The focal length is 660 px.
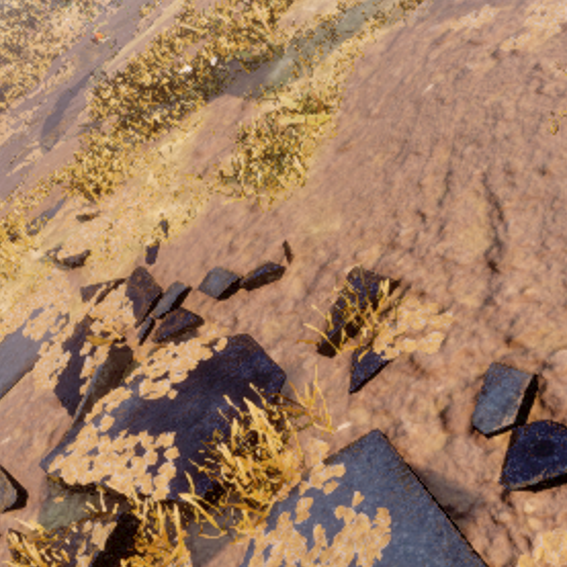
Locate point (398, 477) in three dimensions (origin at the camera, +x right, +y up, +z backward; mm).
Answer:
(838, -1419, -4739)

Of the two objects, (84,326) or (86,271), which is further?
(86,271)

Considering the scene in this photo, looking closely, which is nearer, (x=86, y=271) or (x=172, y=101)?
(x=86, y=271)

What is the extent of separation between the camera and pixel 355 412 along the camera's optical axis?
5600 mm

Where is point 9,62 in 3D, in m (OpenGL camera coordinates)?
(-14.42, 11.63, -34.99)

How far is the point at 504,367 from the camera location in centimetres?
492

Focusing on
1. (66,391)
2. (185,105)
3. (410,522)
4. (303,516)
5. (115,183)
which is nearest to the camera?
(410,522)

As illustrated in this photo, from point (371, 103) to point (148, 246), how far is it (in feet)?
13.0

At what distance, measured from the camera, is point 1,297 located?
11541 millimetres

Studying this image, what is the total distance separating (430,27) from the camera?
31.9 ft

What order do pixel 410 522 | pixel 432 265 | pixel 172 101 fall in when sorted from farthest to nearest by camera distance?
1. pixel 172 101
2. pixel 432 265
3. pixel 410 522

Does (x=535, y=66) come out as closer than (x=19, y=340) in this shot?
Yes

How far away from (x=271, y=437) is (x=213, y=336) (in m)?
2.18

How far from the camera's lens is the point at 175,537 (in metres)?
5.70

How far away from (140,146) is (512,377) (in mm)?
10130

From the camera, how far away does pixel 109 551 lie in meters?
5.35

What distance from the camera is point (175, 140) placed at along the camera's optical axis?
40.6ft

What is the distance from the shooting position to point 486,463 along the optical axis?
460cm

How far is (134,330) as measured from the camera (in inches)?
341

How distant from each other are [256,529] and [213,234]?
497 centimetres

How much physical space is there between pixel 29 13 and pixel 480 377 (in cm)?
3923

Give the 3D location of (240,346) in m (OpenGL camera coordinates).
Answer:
(-0.46, -0.69, -7.08)

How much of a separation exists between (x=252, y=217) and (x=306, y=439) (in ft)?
13.6
